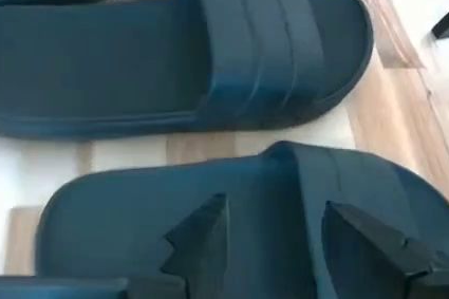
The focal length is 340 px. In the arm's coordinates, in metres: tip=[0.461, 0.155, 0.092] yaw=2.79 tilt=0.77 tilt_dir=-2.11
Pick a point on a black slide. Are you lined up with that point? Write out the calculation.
Black slide: at (235, 54)
Going straight down, the gripper lands at: (237, 237)
Gap right in the image: about -0.007 m
Gap up in the image: about 0.090 m
Image right, in the arm's axes = (cos(yaw), sin(yaw)) = (cos(2.79), sin(2.79)) = (-0.939, 0.344)
Image up, in the arm's axes = (-sin(yaw), cos(yaw)) = (-0.344, -0.939)
Move = gap right * image right + gap up * image up = -0.007 * (-0.939, 0.344) + 0.090 * (-0.344, -0.939) = (-0.024, -0.087) m
Target = tip + move = (0.461, 0.155) + (-0.024, -0.087) = (0.437, 0.068) m
Distance to move = sqrt((-0.024)^2 + (-0.087)^2) = 0.090 m
Lined up (within 0.02 m)? 0.090 >= 0.02, so no
